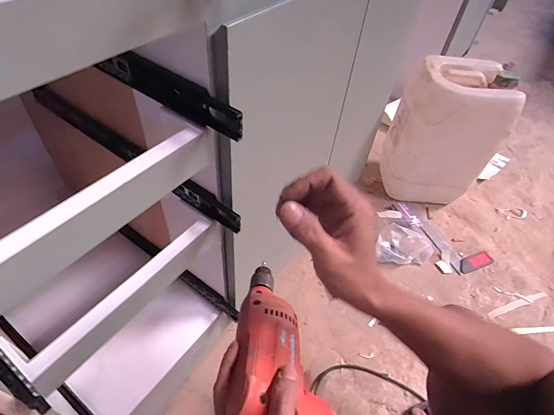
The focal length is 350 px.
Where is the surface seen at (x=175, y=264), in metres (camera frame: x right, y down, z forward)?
(-0.212, 0.120, 0.729)

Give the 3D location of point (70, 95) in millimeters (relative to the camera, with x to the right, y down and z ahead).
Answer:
(-343, -186, 580)

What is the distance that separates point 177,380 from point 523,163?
1.493 m

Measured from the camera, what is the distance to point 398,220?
1.069m

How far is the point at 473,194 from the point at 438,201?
220 mm

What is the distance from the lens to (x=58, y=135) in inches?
27.80

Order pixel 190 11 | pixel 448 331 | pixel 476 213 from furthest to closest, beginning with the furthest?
pixel 476 213
pixel 448 331
pixel 190 11

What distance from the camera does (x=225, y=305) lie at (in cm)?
71.5

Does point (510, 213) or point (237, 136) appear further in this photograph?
point (510, 213)

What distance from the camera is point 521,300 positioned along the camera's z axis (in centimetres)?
98.7

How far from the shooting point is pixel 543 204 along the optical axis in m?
1.293

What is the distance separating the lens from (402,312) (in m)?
0.343

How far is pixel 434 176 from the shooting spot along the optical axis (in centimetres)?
107.9

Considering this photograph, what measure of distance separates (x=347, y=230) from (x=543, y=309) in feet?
3.256

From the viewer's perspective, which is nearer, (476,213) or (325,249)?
(325,249)

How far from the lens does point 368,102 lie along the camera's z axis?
83.0 centimetres

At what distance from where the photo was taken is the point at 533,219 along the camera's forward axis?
1.223 metres

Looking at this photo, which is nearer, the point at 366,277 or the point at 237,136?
the point at 366,277

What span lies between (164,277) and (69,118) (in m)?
0.349

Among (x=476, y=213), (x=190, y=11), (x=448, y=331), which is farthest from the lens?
(x=476, y=213)

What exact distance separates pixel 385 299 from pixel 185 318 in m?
0.503

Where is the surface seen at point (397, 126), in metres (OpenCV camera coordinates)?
(0.377, -0.254, 1.084)

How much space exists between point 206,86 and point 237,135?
0.194 ft
